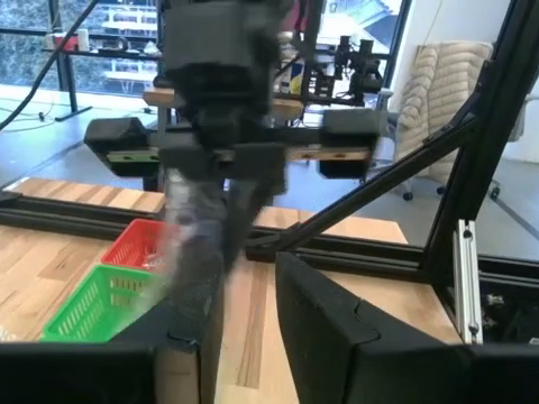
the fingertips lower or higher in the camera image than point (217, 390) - higher
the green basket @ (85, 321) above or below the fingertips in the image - below
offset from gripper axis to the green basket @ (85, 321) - 15.7 centimetres to the left, 19.6 centimetres down
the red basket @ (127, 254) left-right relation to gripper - left
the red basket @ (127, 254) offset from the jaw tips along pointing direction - 34.1 centimetres
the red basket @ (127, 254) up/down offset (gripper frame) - 17.4 centimetres down
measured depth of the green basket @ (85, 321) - 39.1 centimetres
